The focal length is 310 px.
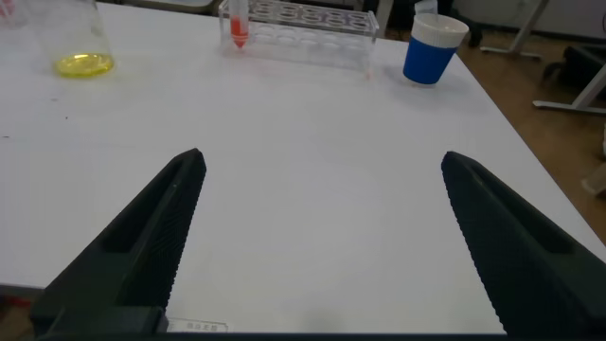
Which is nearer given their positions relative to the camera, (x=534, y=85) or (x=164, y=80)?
(x=164, y=80)

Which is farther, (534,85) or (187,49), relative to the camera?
(534,85)

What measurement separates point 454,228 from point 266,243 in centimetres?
17.7

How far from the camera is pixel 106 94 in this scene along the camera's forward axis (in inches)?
15.29

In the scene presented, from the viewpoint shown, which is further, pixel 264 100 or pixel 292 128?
pixel 264 100

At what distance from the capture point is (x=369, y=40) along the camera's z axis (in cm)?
48.4

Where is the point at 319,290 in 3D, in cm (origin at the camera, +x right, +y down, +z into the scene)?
(1.4, 8.8, 23.3)

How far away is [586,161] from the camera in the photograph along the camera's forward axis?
1661mm

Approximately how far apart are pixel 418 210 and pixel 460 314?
9.9cm

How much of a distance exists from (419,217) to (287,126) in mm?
184

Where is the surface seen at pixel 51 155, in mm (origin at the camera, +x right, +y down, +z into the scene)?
(-247, -18, 301)

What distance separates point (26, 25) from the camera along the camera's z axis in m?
0.502

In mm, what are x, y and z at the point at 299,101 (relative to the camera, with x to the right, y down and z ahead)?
(-1, -99, 422)

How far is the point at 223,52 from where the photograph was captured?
1.663 feet

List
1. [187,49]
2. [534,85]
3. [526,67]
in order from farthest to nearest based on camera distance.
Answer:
[526,67], [534,85], [187,49]

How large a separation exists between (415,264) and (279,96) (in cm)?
28.0

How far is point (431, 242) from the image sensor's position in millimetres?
274

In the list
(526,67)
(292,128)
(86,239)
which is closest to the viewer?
(86,239)

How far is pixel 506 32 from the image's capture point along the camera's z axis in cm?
319.2

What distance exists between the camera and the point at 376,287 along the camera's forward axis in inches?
9.43

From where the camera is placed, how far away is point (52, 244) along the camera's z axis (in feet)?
0.772

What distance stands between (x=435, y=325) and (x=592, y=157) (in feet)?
6.968

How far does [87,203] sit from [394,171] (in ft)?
0.982
